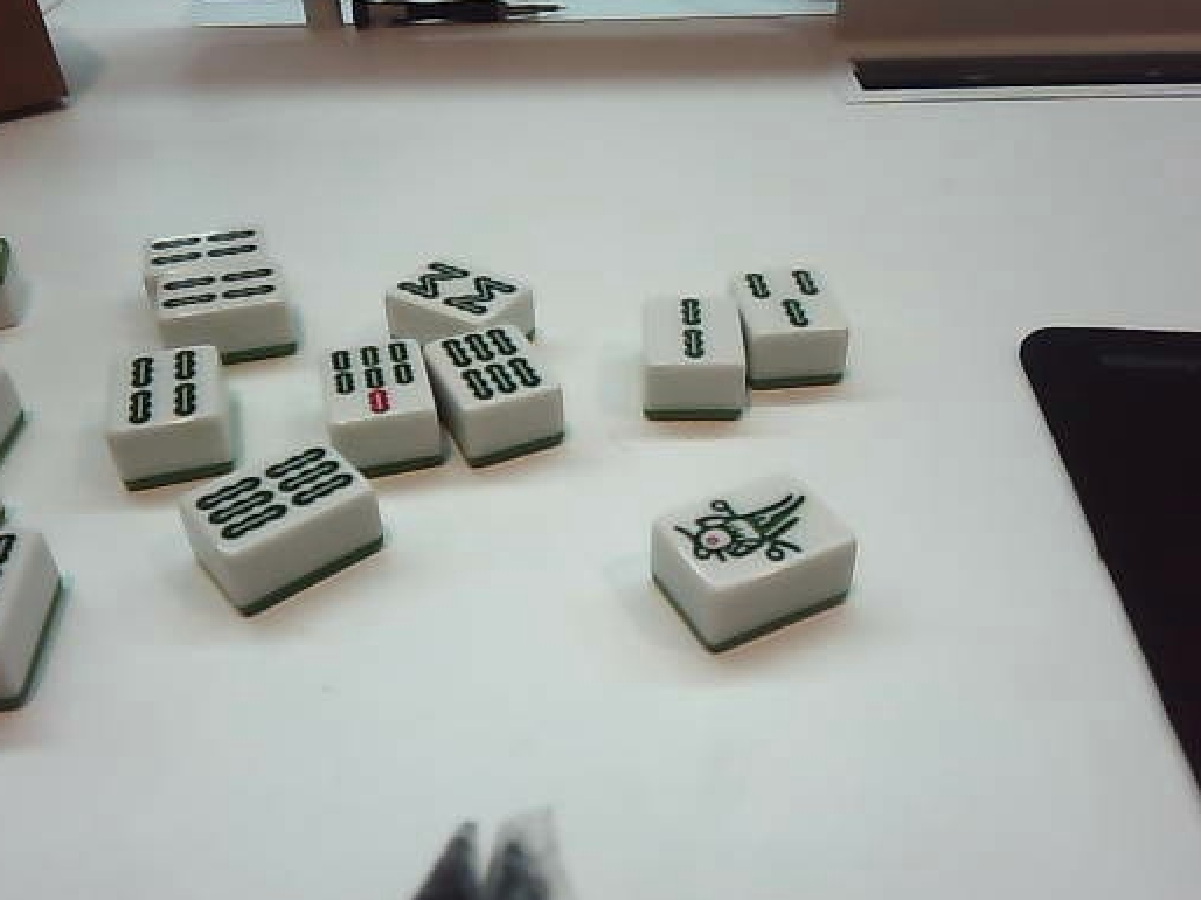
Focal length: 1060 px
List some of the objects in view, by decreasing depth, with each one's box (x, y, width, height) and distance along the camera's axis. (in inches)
1. white mahjong tile: [143, 224, 123, 71], 15.7 in
2. white mahjong tile: [152, 259, 145, 103], 14.5 in
3. white mahjong tile: [386, 262, 149, 82], 14.4 in
4. white mahjong tile: [731, 269, 117, 119], 13.6 in
5. white mahjong tile: [643, 297, 102, 121], 13.3 in
6. white mahjong tile: [423, 325, 142, 140], 12.6 in
7. white mahjong tile: [105, 346, 129, 143], 12.5 in
8. white mahjong tile: [322, 339, 122, 138], 12.4 in
9. white mahjong tile: [178, 446, 205, 169], 10.8 in
10. white mahjong tile: [652, 475, 203, 177], 10.3 in

